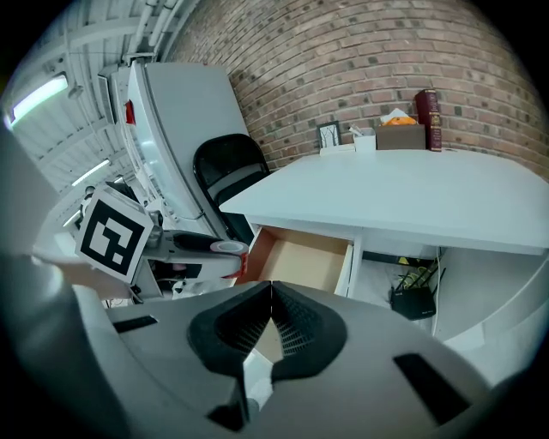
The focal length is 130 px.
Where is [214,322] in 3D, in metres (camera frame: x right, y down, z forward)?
(-0.028, 0.048, 0.048)

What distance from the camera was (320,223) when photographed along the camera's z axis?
257 mm

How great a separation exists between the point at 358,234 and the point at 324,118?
23.51 inches

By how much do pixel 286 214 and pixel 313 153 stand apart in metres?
0.594

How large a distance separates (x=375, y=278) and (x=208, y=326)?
0.378 metres

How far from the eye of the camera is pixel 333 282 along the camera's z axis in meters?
0.320

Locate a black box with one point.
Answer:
[414, 300]

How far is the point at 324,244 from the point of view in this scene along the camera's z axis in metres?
0.348

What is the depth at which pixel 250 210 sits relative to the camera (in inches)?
10.37

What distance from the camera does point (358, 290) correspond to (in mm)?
276

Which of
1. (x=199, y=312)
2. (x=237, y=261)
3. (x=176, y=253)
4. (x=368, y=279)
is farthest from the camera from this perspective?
(x=368, y=279)

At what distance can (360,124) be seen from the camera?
44.2 cm

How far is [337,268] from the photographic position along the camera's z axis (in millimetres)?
334

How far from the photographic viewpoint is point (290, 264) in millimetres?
412

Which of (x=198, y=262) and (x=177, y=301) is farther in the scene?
(x=198, y=262)

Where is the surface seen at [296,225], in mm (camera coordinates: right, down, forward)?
(51, 16, 302)

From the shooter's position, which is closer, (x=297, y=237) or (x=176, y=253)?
(x=176, y=253)
